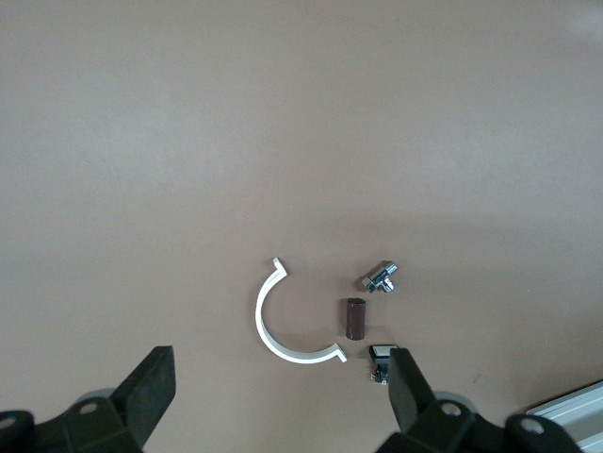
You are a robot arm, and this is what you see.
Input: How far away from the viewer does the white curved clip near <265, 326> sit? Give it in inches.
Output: Approx. 23.1 inches
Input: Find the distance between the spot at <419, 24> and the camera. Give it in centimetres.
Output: Approx. 54.0 centimetres
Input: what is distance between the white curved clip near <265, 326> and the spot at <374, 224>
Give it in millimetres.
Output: Approx. 239 millimetres
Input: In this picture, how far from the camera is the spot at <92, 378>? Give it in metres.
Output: Approx. 0.576 metres
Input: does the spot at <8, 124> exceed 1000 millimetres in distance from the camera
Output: Nope
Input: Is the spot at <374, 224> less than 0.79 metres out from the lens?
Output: Yep
